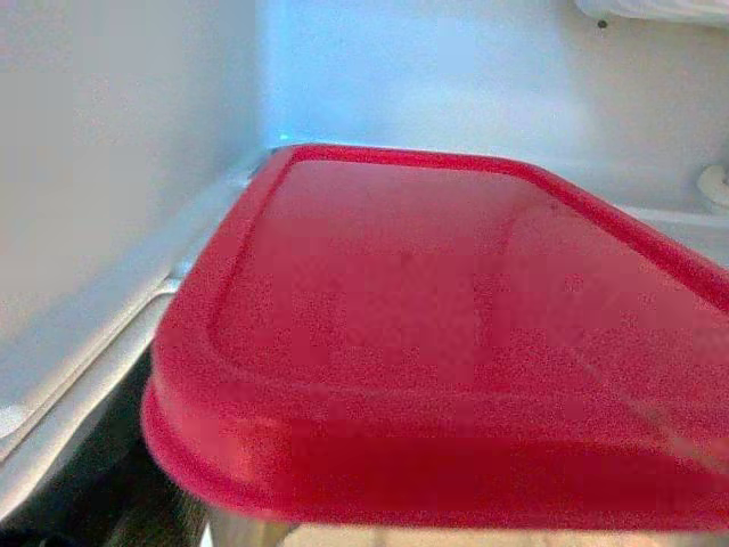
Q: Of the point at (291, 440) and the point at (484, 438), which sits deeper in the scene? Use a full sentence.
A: Measured from the camera, the farther of the point at (291, 440) and the point at (484, 438) is the point at (291, 440).
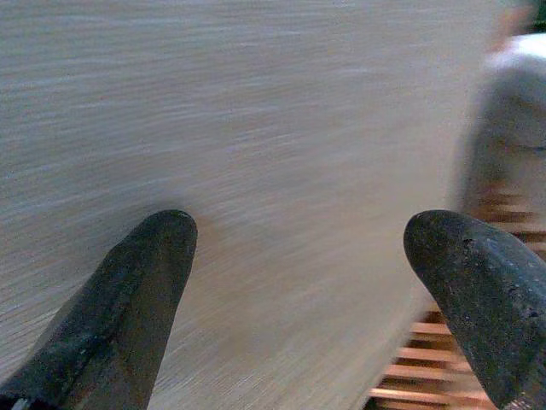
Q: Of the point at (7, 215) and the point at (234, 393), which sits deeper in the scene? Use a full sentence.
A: Measured from the camera, the farther of the point at (7, 215) and the point at (234, 393) is the point at (234, 393).
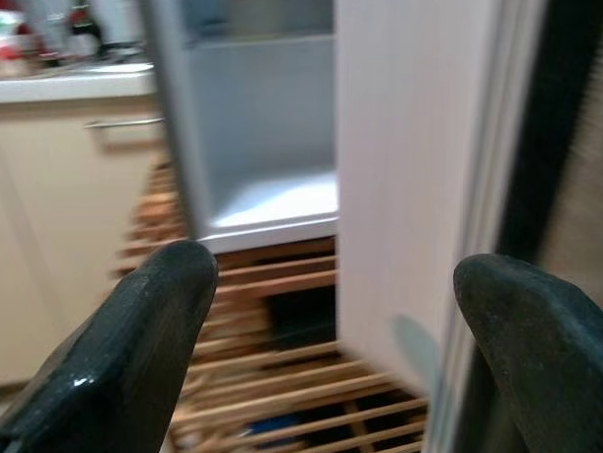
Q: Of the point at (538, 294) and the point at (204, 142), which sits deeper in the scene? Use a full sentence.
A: Measured from the camera, the farther of the point at (538, 294) and the point at (204, 142) is the point at (204, 142).
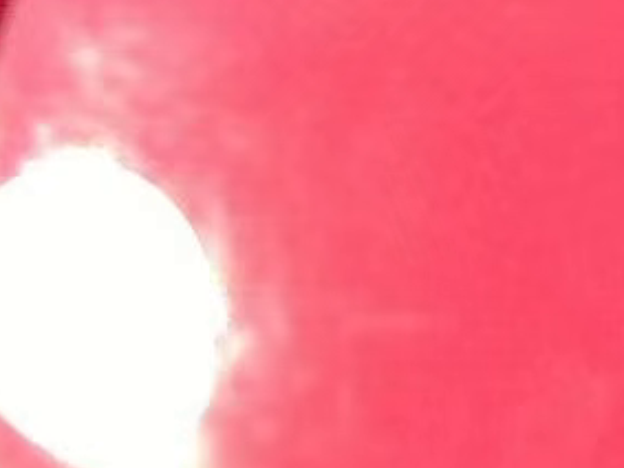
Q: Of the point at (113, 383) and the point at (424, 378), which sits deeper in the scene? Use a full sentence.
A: Measured from the camera, the farther of the point at (113, 383) and the point at (424, 378) is the point at (113, 383).
